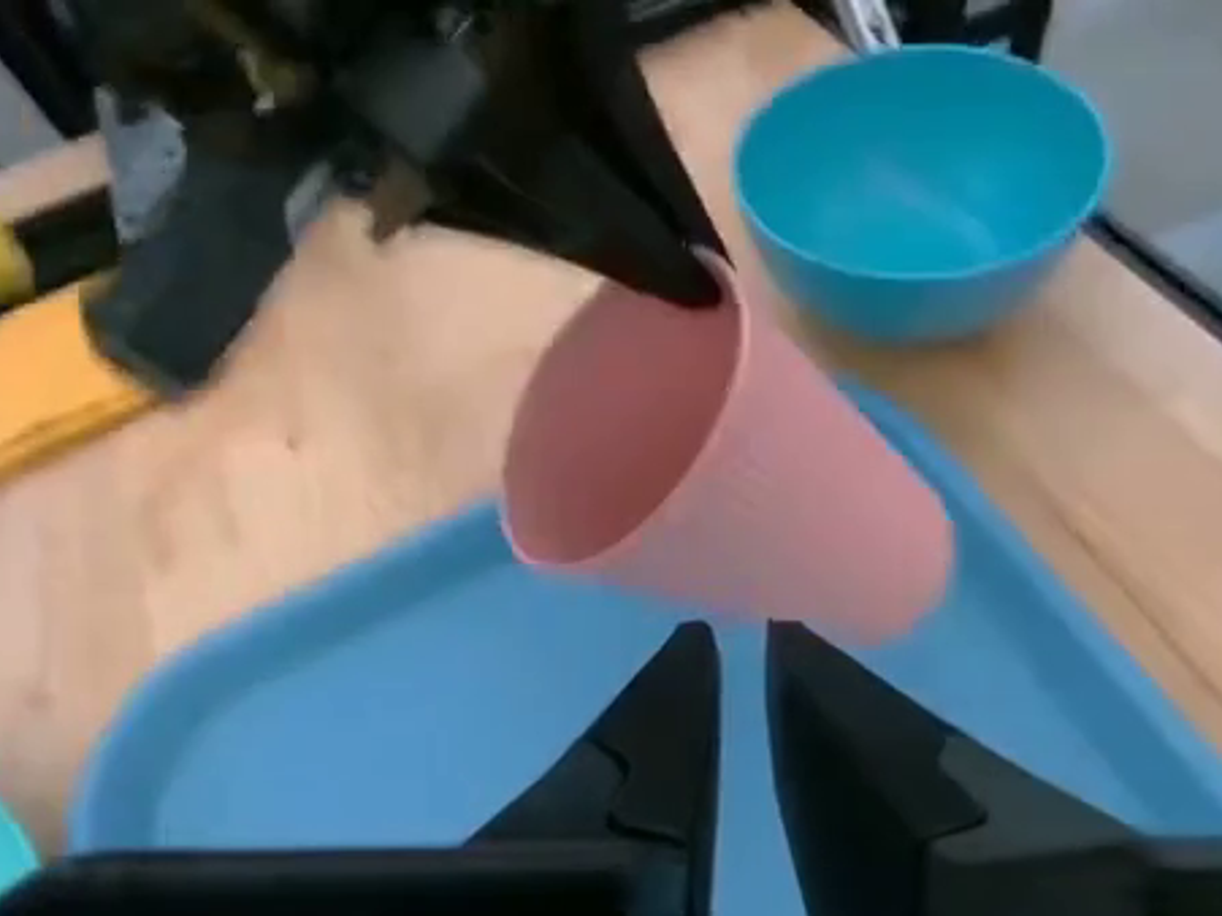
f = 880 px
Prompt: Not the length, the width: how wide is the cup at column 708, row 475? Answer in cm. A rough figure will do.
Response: 7

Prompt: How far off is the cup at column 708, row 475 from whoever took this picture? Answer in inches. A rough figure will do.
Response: 7

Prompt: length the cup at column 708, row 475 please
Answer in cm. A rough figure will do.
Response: 12

